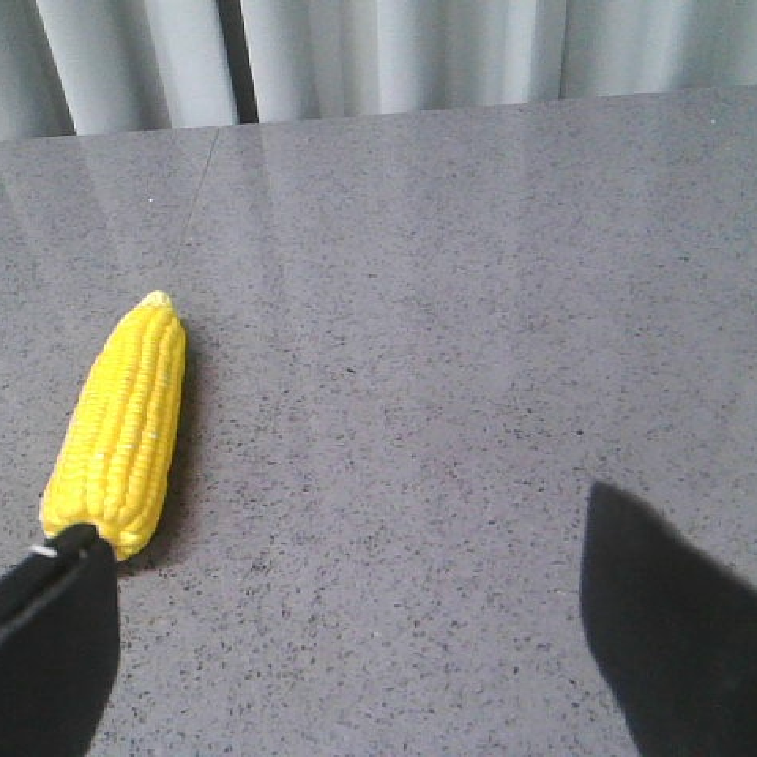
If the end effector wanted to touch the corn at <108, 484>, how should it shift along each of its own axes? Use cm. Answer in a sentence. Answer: In gripper coordinates, the offset from the fingertips to the corn at <108, 484> is 10.0 centimetres left, 9.1 centimetres down and 18.5 centimetres forward.
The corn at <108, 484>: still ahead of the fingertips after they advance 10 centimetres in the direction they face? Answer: Yes.
